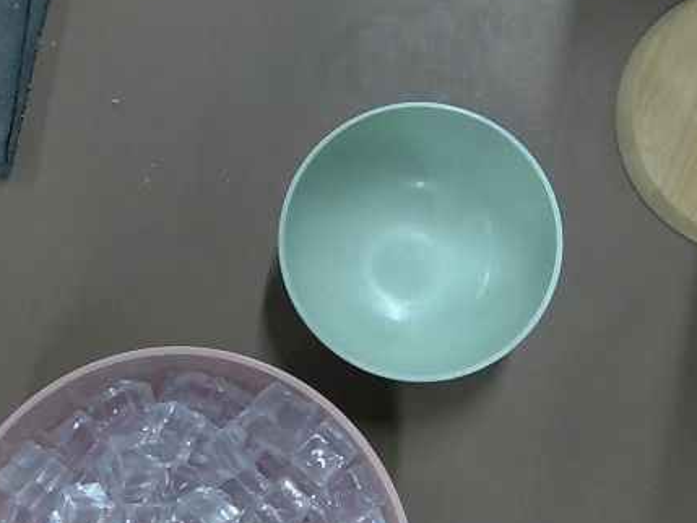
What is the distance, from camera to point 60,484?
13.03 inches

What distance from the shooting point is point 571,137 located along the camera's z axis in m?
0.427

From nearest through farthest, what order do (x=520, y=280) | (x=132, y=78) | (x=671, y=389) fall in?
(x=520, y=280)
(x=671, y=389)
(x=132, y=78)

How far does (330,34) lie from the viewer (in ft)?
1.431

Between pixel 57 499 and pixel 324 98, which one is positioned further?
pixel 324 98

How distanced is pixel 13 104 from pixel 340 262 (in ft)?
0.665

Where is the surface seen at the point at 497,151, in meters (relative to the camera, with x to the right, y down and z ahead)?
(0.073, -0.053, 0.375)

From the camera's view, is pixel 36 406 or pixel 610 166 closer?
pixel 36 406

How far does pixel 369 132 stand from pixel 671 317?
0.631 feet

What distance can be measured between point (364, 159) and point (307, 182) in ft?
0.118

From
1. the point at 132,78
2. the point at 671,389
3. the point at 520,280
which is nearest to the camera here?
the point at 520,280

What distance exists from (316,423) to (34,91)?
260mm

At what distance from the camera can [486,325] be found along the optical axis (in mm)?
377

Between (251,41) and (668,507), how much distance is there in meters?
0.342

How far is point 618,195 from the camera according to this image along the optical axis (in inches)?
16.61

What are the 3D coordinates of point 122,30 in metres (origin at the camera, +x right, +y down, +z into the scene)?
(-0.130, -0.133, 0.436)

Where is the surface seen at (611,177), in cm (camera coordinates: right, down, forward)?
(14.5, -4.6, 42.3)

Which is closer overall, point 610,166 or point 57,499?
point 57,499

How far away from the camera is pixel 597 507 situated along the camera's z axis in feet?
1.294

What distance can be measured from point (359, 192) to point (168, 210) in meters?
0.108

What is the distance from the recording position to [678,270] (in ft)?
1.362

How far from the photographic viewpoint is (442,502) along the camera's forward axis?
1.296 ft

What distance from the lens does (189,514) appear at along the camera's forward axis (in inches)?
13.30
